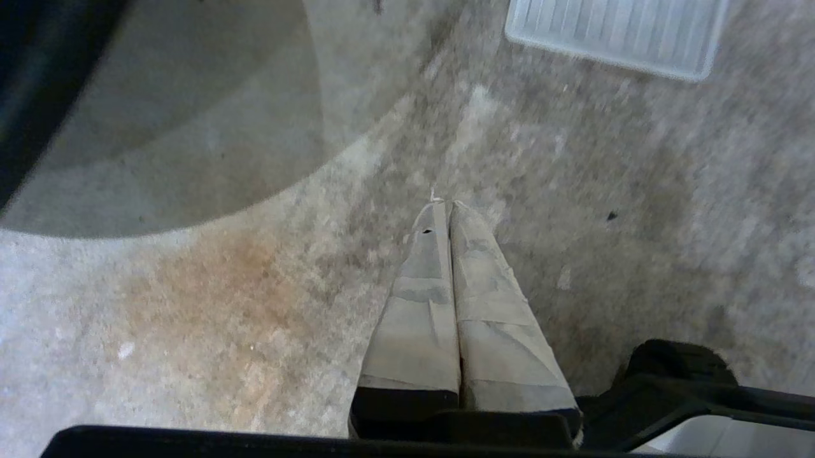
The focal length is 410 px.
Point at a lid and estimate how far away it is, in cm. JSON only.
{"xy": [614, 28], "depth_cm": 53.6}
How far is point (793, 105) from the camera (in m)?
0.54
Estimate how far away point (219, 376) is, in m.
0.57
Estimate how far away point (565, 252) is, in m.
0.56
